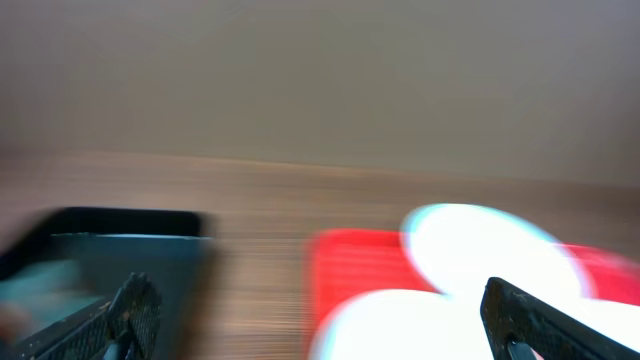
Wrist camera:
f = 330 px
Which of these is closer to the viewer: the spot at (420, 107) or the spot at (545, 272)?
the spot at (545, 272)
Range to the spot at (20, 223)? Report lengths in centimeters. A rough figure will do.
40 cm
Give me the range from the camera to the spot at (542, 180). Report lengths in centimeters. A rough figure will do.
67 cm
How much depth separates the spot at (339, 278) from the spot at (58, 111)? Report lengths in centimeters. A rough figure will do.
22 cm
